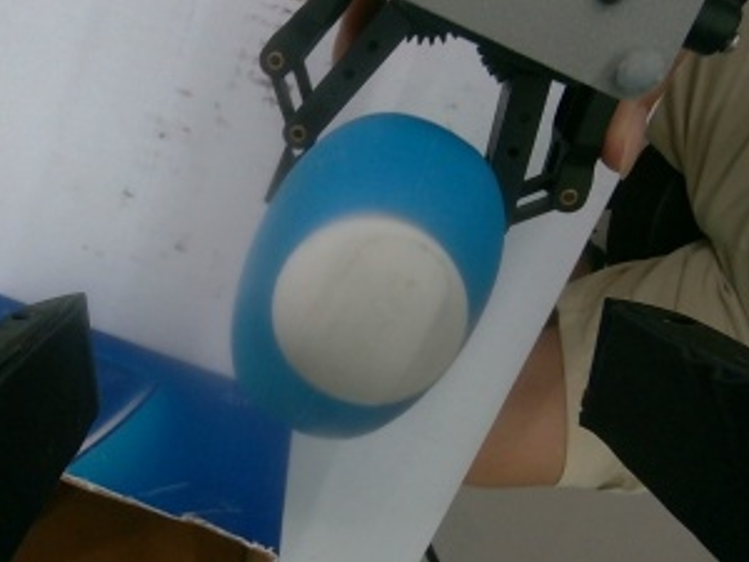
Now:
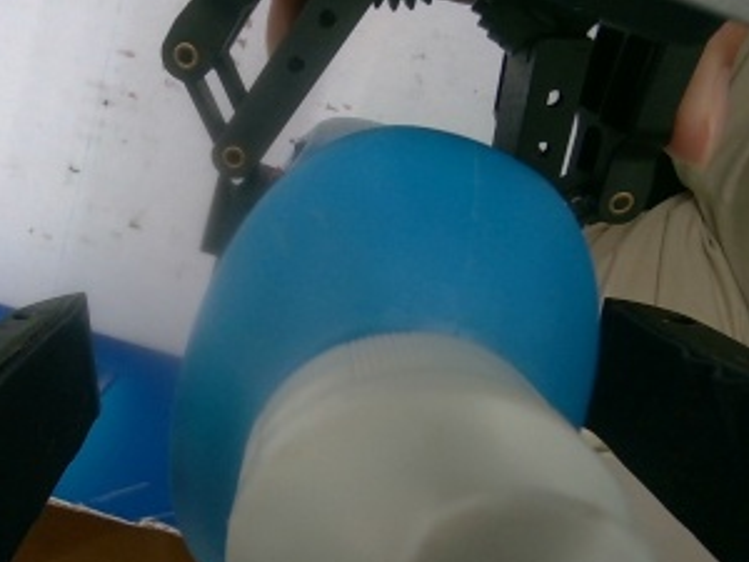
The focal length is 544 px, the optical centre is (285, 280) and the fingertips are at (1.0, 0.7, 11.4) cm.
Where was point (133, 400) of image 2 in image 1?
[170, 407]
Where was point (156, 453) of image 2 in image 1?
[193, 454]
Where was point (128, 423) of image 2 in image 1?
[169, 428]
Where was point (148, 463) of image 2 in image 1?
[187, 463]
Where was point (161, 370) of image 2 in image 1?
[197, 383]
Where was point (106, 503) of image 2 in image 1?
[152, 497]
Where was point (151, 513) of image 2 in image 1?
[192, 509]
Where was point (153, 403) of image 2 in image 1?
[189, 409]
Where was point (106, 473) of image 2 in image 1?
[151, 471]
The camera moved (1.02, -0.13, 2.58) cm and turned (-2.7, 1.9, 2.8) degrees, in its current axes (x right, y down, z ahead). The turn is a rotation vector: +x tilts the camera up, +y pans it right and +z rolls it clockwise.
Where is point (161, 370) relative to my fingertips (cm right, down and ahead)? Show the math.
Match in image 1: (197, 383)
Lens distortion: small
With the camera's turn undone = (197, 383) rotated by (2.7, -1.9, -2.8) degrees = (184, 362)
Disparity in x = 184 − 161 = 23 px
Pixels from centre = 184 − 285 = -101 px
Depth = (focal length × move right − pixels from centre × move ahead) ÷ disparity = (544 × 1.02 − (-101) × 2.58) ÷ 23 = (554.88 − (-260.58)) ÷ 23 = 815.46 ÷ 23 = 35.5 cm
Right of the camera = (x − centre x) × depth ÷ focal length = (161 − 285) × 35.5 ÷ 544 = -8.1 cm
Down from the camera = (y − centre y) × depth ÷ focal length = (370 − 280) × 35.5 ÷ 544 = 5.9 cm
Offset = (right, down, depth) − fingertips = (-8.1, 5.9, 35.5) − (1.0, 0.7, 11.4) = (-9.1, 5.2, 24.1) cm
If I closed now, would that point be between the fingertips? no
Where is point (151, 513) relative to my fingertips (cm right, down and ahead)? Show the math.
Match in image 1: (192, 509)
Lens distortion: small
With the camera's turn undone = (192, 509) rotated by (2.7, -1.9, -2.8) degrees = (186, 485)
Disparity in x = 186 − 151 = 35 px
Pixels from centre = 186 − 285 = -99 px
Depth = (focal length × move right − pixels from centre × move ahead) ÷ disparity = (544 × 1.02 − (-99) × 2.58) ÷ 35 = (554.88 − (-255.42)) ÷ 35 = 810.3 ÷ 35 = 23.2 cm
Right of the camera ≈ -5.8 cm
Down from the camera ≈ 10.0 cm
Offset = (right, down, depth) − fingertips = (-5.8, 10.0, 23.2) − (1.0, 0.7, 11.4) = (-6.8, 9.3, 11.8) cm
If I closed now, would that point be between the fingertips? no
